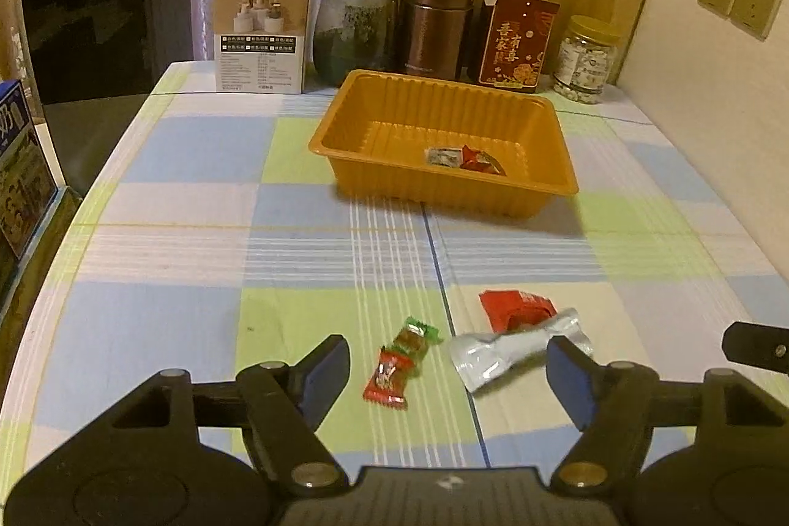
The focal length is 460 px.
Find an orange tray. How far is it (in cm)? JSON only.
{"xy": [401, 133], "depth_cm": 59.4}
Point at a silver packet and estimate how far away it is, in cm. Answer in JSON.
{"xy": [514, 352], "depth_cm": 34.4}
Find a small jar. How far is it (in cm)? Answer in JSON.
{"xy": [587, 60], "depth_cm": 72.5}
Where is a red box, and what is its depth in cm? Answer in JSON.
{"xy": [517, 41], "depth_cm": 68.5}
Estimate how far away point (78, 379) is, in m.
0.257
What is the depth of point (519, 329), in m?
0.370
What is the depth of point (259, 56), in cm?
57.3
